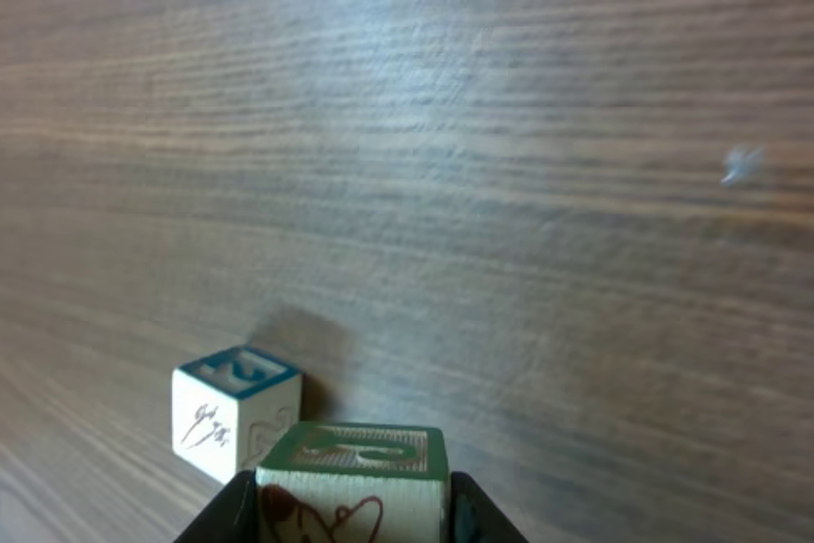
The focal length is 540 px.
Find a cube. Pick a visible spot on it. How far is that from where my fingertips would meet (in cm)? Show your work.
Where the fingertips would meet: pixel (352, 498), depth ≈ 9.5 cm
Cube: pixel (238, 385), depth ≈ 16.1 cm
Ahead = object depth - fingertip depth = 16.1 - 9.5 = 6.6 cm
Right of the fingertips ≈ -3.4 cm
Down from the fingertips ≈ -0.9 cm
Distance = sqrt(ahead^2 + right^2 + down^2) = sqrt(6.6^2 + (-3.4)^2 + (-0.9)^2) = 7.5 cm
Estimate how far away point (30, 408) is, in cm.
31.1
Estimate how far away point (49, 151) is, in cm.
24.3
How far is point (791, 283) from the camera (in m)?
0.098
